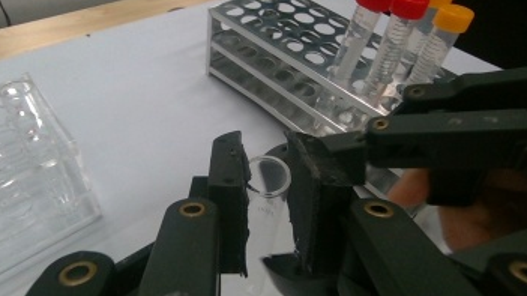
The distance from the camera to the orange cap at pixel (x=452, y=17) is 20.7 centimeters.
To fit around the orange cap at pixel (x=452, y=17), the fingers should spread 2.0 centimeters.
